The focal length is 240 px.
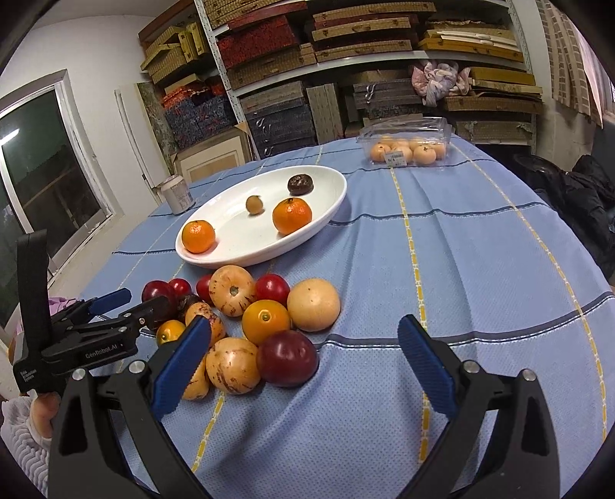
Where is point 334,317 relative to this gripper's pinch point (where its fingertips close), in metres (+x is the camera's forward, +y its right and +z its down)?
(0.043, 0.022, 0.012)

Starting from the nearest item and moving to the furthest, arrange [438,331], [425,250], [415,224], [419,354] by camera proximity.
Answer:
[419,354]
[438,331]
[425,250]
[415,224]

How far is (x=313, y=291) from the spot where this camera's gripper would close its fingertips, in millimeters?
47

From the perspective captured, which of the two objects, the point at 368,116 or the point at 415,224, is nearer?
the point at 415,224

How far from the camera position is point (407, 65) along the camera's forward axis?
937 mm

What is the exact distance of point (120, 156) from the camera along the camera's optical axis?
1086mm

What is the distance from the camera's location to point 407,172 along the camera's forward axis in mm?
356

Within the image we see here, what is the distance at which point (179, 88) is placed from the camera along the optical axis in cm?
121.4

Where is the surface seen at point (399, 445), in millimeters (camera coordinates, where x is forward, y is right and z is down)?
(97, 57, 115)

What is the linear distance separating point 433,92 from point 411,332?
1.278 m

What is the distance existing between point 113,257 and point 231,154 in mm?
1078

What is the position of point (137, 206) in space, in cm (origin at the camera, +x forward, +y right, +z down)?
(126.0, -110.0, -31.0)

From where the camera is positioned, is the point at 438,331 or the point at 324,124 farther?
the point at 324,124

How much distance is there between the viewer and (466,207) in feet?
0.790

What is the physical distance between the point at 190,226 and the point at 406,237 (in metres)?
0.268

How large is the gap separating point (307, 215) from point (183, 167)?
60.92 inches

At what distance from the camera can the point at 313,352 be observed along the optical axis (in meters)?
0.142

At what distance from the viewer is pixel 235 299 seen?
0.201m

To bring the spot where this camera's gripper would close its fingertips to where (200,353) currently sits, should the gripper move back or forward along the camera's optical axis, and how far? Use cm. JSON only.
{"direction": "back", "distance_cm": 3.3}

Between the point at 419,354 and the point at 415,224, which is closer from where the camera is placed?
the point at 419,354

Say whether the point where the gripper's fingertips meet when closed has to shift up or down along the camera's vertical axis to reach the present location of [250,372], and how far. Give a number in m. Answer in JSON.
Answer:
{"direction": "down", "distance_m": 0.044}

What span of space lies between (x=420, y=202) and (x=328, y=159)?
0.288 m

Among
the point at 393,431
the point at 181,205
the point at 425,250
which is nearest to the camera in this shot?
the point at 393,431

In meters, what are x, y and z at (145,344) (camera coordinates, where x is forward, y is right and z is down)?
(0.212, -0.182, 0.105)

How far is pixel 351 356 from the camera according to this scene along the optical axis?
15.6 centimetres

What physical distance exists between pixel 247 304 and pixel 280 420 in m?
0.109

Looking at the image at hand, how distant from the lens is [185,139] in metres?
1.452
